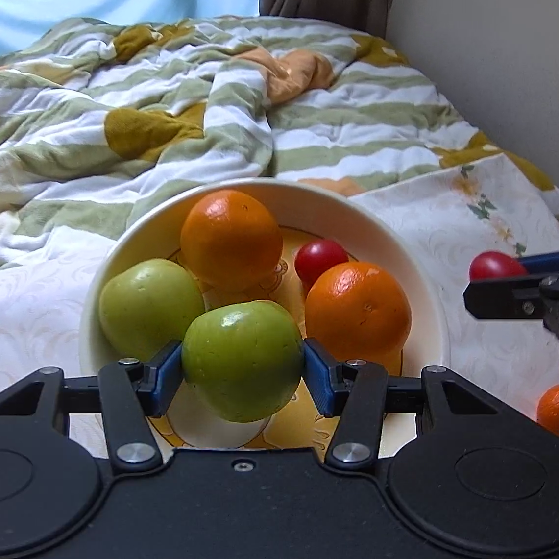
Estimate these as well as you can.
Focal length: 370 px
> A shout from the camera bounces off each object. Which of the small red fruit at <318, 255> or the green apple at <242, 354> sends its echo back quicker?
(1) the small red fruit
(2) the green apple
2
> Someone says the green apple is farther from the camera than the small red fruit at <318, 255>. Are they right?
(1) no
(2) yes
1
